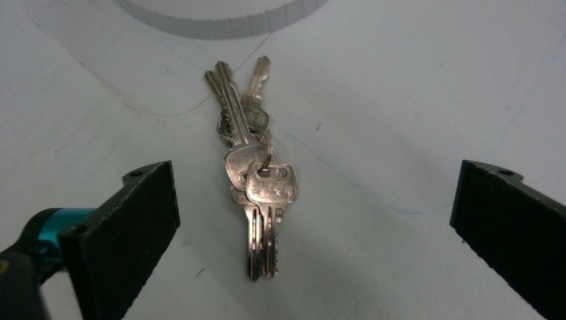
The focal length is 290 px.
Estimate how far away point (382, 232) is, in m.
0.134
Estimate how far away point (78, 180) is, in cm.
14.4
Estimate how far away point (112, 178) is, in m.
0.144
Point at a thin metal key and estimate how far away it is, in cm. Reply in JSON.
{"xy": [271, 186], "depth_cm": 13.5}
